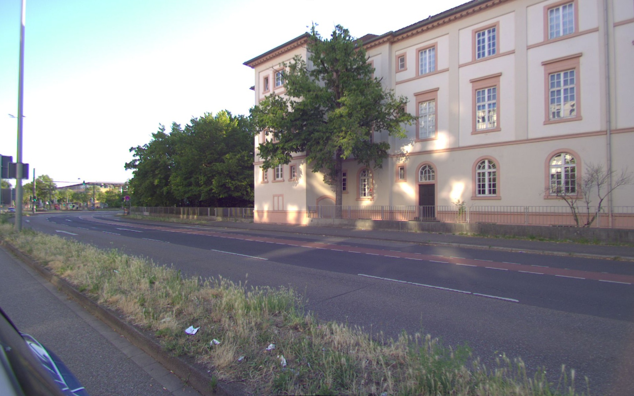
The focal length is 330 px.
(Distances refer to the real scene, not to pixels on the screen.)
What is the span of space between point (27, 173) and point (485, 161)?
23.7m

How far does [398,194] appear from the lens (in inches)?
890

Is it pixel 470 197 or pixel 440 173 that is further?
pixel 440 173

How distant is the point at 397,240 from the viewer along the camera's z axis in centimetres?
1468

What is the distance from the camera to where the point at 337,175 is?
72.9 feet

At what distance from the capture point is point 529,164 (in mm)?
17440

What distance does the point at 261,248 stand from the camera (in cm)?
1156

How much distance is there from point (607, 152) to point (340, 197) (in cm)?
1387

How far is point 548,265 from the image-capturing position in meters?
8.71

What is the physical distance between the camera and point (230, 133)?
32717mm

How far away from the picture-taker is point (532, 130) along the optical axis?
17433 mm

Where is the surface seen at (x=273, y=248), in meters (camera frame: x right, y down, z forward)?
(-1.35, 1.78, 11.59)

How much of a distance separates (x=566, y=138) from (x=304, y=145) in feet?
45.3

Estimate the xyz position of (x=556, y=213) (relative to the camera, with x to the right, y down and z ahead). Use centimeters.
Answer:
(1227, 79, 1655)

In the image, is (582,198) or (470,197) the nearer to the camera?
(582,198)

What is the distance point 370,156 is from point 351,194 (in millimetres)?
4860

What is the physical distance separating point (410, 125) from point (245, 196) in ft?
58.5

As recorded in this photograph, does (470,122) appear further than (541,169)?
Yes

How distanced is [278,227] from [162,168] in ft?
63.8

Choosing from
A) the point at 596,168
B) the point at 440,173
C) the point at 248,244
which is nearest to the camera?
the point at 248,244

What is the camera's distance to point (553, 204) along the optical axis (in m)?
16.7

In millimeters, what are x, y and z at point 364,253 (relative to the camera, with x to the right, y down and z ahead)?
(1676, 1767, 10585)

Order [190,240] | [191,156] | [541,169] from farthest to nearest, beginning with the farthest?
[191,156] > [541,169] > [190,240]
